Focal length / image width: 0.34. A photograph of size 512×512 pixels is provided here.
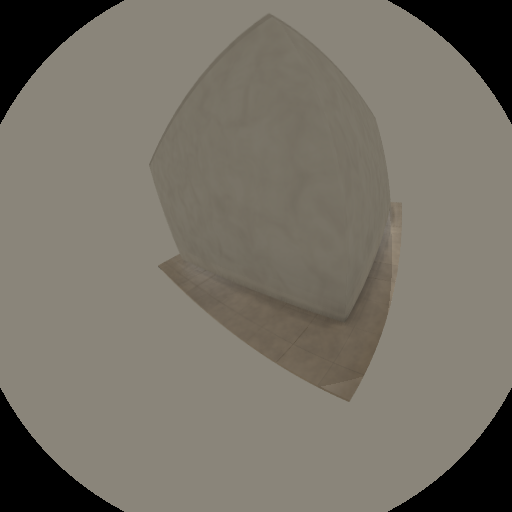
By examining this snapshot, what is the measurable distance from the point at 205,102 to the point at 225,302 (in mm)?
2703

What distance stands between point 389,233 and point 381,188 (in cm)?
96.6

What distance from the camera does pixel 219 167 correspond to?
1.820m

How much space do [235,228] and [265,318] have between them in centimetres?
116.5

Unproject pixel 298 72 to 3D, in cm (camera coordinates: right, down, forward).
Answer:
(30.1, -130.1, 70.3)

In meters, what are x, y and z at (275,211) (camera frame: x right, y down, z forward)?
(0.181, -0.412, 1.563)

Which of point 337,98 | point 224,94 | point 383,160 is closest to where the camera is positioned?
point 337,98

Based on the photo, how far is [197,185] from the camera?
2363 mm

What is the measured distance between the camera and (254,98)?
1.053 metres

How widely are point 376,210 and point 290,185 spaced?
1.806 m

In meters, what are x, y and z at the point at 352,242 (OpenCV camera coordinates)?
(0.821, -0.115, 1.316)

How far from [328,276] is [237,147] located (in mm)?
1512

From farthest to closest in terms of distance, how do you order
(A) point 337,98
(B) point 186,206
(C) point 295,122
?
(B) point 186,206 > (A) point 337,98 > (C) point 295,122

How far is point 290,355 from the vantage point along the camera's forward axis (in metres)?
1.398

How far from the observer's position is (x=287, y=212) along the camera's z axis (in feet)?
4.822

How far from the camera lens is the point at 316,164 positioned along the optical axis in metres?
1.063

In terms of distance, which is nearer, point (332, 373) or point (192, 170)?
point (332, 373)

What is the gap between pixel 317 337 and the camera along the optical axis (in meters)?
1.491

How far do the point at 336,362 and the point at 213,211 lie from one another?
2.335 metres

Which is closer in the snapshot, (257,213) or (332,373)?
(332,373)

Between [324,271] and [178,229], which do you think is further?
[178,229]

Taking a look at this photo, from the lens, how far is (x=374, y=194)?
2.027 m

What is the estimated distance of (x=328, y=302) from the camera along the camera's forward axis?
5.211ft
